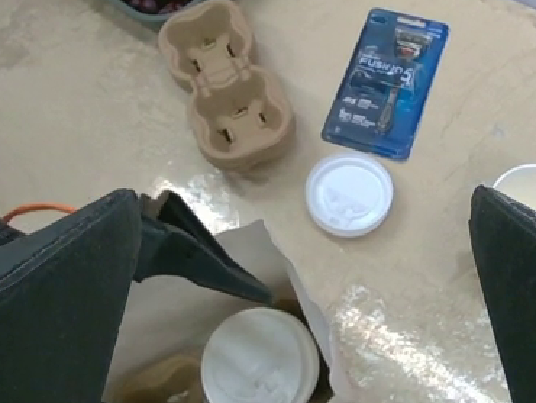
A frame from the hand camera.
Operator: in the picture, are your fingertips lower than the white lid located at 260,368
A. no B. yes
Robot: A
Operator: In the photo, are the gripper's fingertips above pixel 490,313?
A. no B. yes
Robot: B
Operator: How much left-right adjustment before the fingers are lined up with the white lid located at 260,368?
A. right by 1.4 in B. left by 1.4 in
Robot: B
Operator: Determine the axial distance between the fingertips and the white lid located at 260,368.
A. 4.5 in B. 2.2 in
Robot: B
